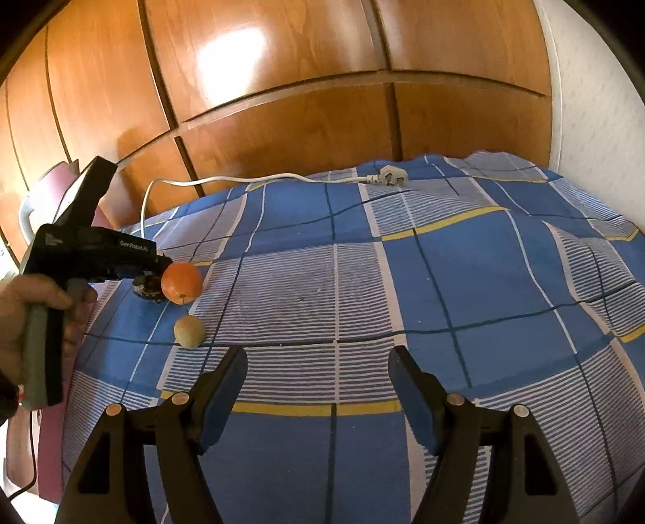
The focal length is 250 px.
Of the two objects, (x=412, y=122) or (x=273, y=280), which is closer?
(x=273, y=280)

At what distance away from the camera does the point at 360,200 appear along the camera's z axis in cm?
24.9

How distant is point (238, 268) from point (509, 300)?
0.24m

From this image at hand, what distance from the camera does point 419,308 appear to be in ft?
0.52

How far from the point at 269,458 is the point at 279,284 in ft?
0.45

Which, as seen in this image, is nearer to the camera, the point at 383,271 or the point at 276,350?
the point at 276,350

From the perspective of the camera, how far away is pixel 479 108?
0.29 metres

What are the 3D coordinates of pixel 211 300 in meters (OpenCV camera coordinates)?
(-0.096, 0.017, 0.211)

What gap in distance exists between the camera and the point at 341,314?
171 millimetres

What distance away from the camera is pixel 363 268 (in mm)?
201

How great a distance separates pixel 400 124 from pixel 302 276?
0.33m

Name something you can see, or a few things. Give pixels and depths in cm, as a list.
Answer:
- dark fruit (147, 288): 20.2 cm
- orange (182, 282): 19.7 cm
- plug (389, 176): 28.4 cm
- checked bedcover (444, 302): 15.8 cm

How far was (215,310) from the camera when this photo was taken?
0.657 ft

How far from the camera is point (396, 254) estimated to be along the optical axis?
0.20m

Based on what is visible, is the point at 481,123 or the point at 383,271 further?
the point at 481,123

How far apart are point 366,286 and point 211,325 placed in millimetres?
128

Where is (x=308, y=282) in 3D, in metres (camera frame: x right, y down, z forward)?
(-0.007, 0.001, 0.203)

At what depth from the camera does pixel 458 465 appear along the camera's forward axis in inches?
1.66
